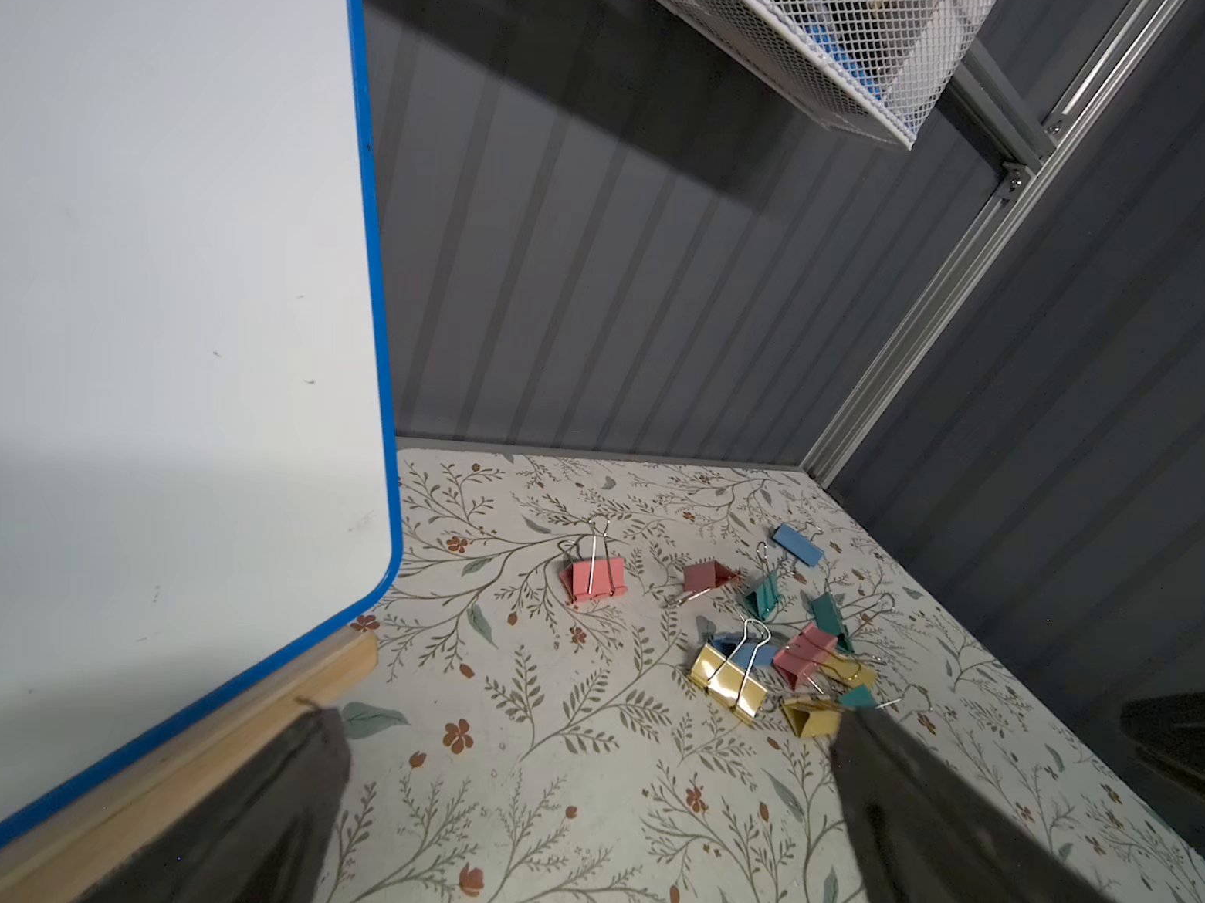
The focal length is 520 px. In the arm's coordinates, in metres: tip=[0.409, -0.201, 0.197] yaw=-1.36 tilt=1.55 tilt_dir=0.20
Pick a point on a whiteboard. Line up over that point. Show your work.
Whiteboard: pixel (123, 474)
Spot straight below the gripper: below the image
Error right in the image ~ -0.120 m
Error up in the image ~ 0.055 m
Image right, in the arm's axes = (cos(yaw), sin(yaw)) = (cos(-1.36), sin(-1.36)) = (0.209, -0.978)
Image up, in the arm's axes = (-sin(yaw), cos(yaw)) = (0.978, 0.209)
Move = error right * image right + error up * image up = -0.120 * (0.209, -0.978) + 0.055 * (0.978, 0.209) = (0.029, 0.129) m
Target = tip + move = (0.409, -0.201) + (0.029, 0.129) = (0.438, -0.072) m
Length of the move = sqrt(0.029**2 + 0.129**2) = 0.132 m
Already lined up (within 0.02 m)? 0.132 >= 0.02, so no
